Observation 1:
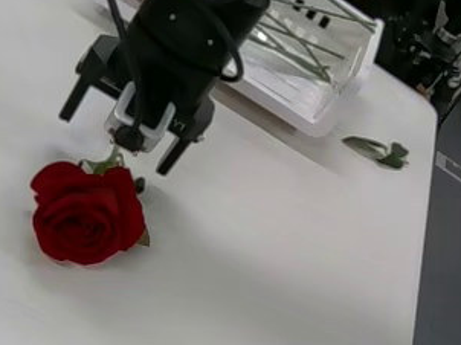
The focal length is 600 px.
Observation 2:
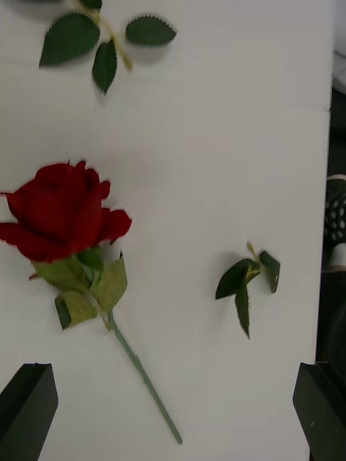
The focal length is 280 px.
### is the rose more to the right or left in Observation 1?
left

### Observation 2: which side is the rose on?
left

